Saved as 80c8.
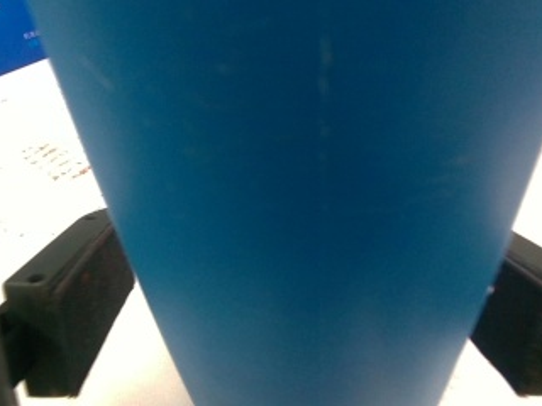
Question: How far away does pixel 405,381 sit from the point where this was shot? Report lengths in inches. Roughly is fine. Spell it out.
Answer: three inches

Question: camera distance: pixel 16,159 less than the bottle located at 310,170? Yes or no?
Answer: no

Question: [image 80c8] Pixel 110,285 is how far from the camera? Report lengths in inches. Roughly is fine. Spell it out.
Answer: three inches

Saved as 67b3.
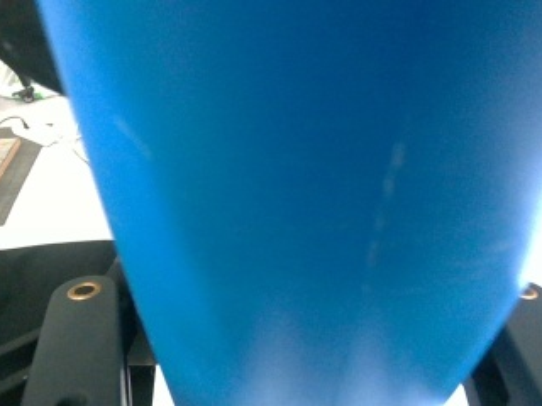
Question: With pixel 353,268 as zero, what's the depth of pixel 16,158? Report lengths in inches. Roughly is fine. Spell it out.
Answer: sixty-eight inches

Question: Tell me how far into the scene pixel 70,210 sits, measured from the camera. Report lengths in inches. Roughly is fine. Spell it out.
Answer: fifty-eight inches

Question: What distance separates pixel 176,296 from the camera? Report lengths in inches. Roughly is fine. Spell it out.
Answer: two inches

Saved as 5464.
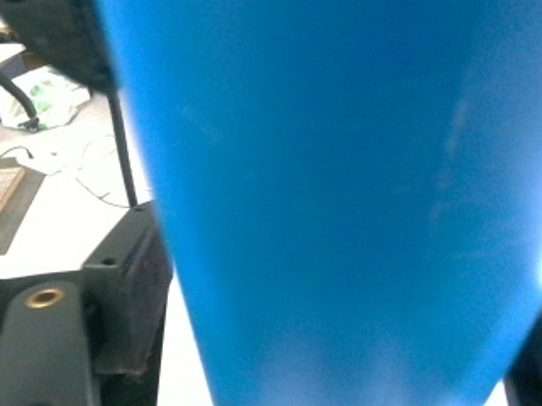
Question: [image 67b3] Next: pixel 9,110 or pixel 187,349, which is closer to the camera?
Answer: pixel 187,349

